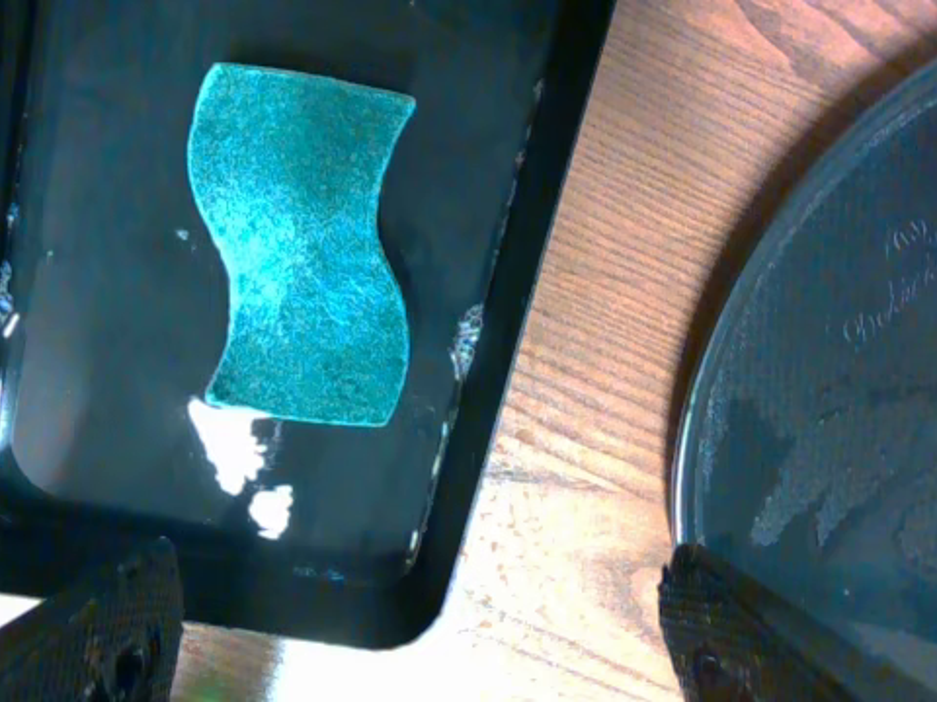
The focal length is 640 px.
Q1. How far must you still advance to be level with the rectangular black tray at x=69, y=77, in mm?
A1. 162mm from the fingertips.

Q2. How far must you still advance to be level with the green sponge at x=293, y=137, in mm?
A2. 145mm from the fingertips.

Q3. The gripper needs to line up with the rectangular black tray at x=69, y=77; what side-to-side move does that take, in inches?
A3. Probably 4.7in to the left.

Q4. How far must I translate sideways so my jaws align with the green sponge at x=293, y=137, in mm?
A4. 42mm to the left or so.

